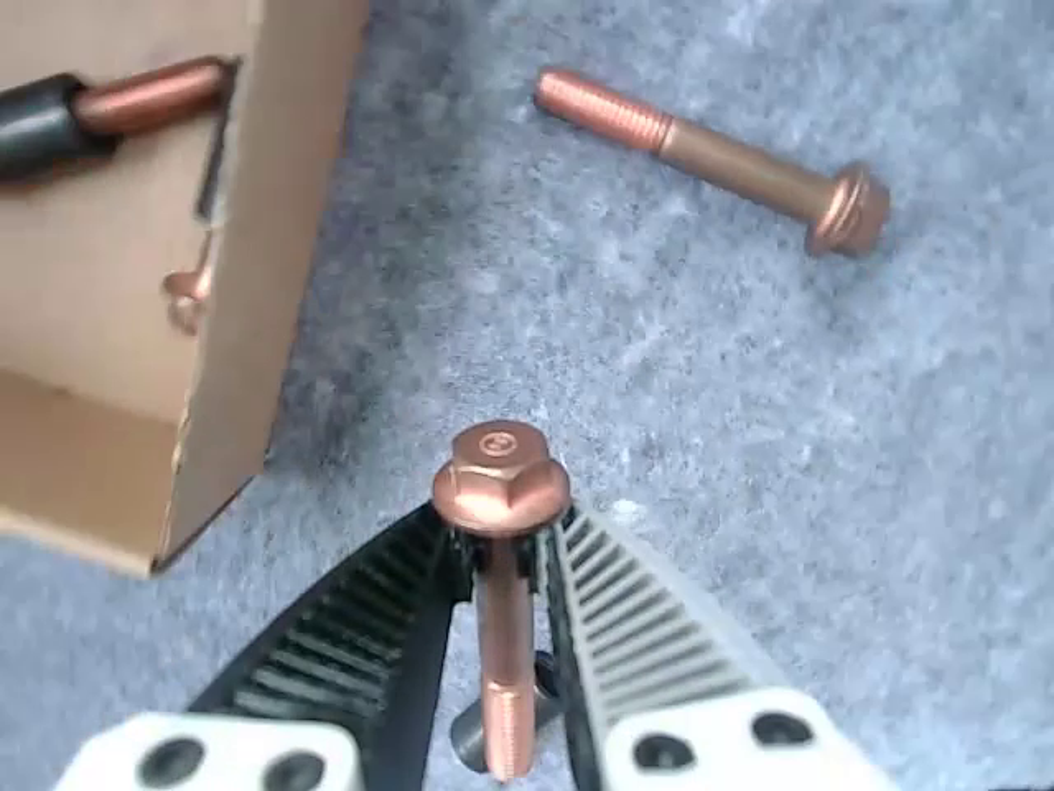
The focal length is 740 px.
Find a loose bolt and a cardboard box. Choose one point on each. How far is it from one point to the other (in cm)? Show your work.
Loose bolt: at (708, 157), depth ≈ 15.1 cm
Cardboard box: at (280, 248), depth ≈ 15.1 cm
Difference in the image plane ≈ 8.9 cm
Depth difference = 15.1 − 15.1 = 0.0 cm
Straight-line distance = √(difference in the image plane² + depth difference²) = √(8.9² + 0.0²) = 8.9 cm
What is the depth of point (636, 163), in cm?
16.0
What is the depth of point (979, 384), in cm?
17.2
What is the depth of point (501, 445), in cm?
11.5
